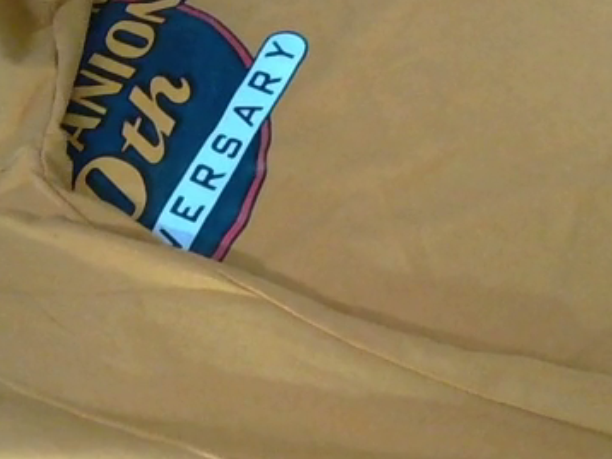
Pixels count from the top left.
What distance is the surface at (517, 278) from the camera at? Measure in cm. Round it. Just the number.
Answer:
21
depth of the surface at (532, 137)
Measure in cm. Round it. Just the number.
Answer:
23
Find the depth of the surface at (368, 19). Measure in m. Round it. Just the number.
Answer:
0.27
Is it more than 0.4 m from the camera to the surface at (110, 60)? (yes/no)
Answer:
No.
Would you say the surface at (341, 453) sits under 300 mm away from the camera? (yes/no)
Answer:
Yes.
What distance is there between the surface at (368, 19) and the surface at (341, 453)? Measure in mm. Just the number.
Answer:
168
